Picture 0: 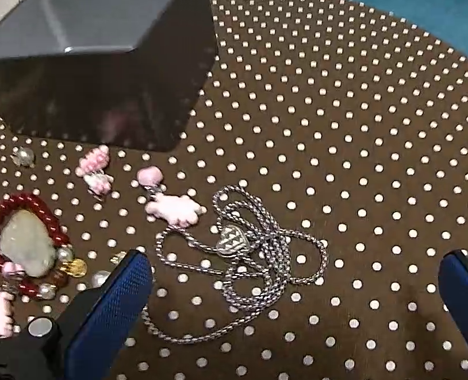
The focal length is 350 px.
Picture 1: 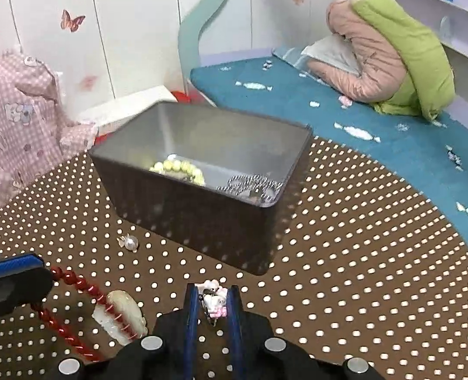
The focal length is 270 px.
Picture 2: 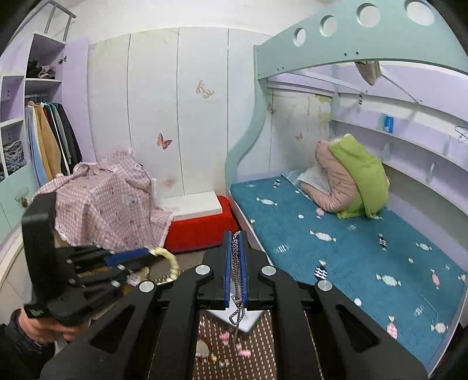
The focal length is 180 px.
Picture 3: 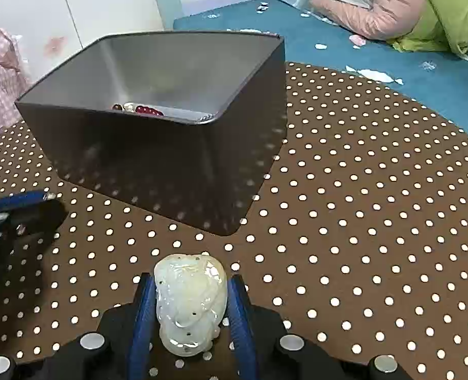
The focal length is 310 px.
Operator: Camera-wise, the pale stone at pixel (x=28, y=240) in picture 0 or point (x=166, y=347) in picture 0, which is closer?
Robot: point (x=166, y=347) in picture 0
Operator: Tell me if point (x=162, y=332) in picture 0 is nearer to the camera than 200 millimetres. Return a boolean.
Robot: True
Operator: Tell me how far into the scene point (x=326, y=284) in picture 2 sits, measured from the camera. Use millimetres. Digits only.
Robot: 62
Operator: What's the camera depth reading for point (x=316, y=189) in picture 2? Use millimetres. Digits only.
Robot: 1284
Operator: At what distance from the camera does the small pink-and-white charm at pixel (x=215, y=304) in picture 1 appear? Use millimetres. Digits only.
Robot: 118
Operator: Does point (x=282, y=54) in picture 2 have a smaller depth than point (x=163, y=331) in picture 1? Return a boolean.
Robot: False
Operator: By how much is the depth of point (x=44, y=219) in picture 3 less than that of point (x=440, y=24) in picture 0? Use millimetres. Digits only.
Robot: 497
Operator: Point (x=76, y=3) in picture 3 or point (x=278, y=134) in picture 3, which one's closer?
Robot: point (x=278, y=134) in picture 3
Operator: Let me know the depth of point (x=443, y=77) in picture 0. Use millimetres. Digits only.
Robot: 192
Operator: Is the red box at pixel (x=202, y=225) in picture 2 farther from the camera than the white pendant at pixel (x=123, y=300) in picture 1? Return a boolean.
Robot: True
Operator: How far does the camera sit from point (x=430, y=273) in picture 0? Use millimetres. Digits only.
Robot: 134
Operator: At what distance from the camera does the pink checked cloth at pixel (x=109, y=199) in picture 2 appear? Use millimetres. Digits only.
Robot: 785
